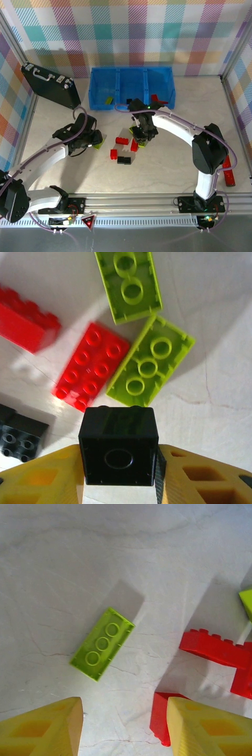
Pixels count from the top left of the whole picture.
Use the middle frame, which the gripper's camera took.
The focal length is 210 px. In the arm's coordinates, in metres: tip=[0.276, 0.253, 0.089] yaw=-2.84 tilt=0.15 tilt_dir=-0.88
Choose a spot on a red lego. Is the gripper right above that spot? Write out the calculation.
Red lego: at (92, 366)
Going straight down, the gripper lands at: (119, 456)
Error right in the image ≈ -0.022 m
Error up in the image ≈ 0.025 m
Image right, in the arm's axes = (cos(yaw), sin(yaw)) = (cos(-2.84), sin(-2.84)) = (-0.955, -0.297)
Image up, in the arm's axes = (-sin(yaw), cos(yaw)) = (0.297, -0.955)
Move = error right · image right + error up · image up = -0.022 · (-0.955, -0.297) + 0.025 · (0.297, -0.955) = (0.028, -0.017) m
Goal = tip + move = (0.276, 0.253) + (0.028, -0.017) = (0.304, 0.236) m
Distance to move = √(0.028² + (-0.017)²) = 0.033 m
Lined up (within 0.02 m)? 0.033 ≥ 0.02, so no
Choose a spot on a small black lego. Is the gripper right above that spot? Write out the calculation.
Small black lego: at (118, 446)
Going straight down, the gripper lands at: (119, 456)
Error right in the image ≈ 0.000 m
Error up in the image ≈ 0.011 m
Image right, in the arm's axes = (cos(yaw), sin(yaw)) = (cos(-2.84), sin(-2.84)) = (-0.955, -0.297)
Image up, in the arm's axes = (-sin(yaw), cos(yaw)) = (0.297, -0.955)
Move = error right · image right + error up · image up = 0.000 · (-0.955, -0.297) + 0.011 · (0.297, -0.955) = (0.003, -0.011) m
Goal = tip + move = (0.276, 0.253) + (0.003, -0.011) = (0.279, 0.242) m
Distance to move = √(0.003² + (-0.011)²) = 0.011 m
Lined up (within 0.02 m)? 0.011 < 0.02, so yes
